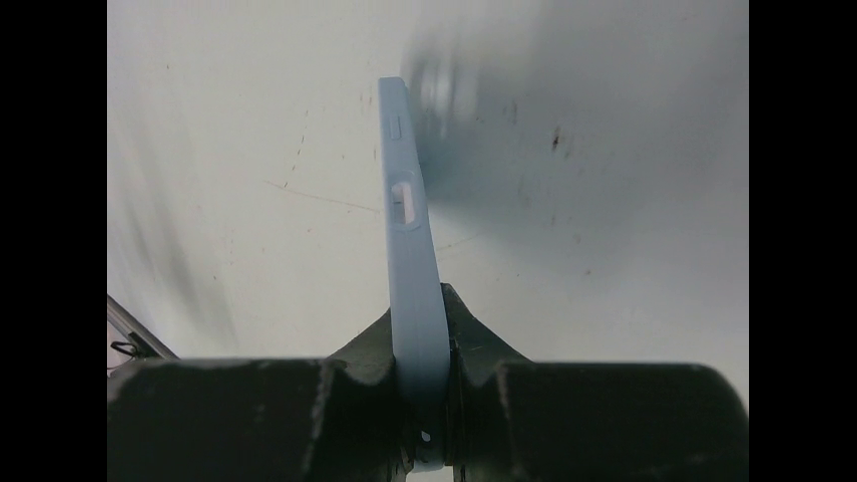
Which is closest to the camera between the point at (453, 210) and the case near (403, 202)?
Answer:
case near (403, 202)
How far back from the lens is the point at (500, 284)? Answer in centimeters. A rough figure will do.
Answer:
21
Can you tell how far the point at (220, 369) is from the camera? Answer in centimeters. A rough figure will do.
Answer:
3
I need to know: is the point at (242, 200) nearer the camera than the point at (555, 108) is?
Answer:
no
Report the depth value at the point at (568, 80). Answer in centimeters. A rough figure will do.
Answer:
15
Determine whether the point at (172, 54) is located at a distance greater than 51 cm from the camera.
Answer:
no
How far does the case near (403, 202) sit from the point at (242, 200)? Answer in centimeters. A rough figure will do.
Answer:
28
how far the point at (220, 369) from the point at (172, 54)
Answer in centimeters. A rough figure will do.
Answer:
38
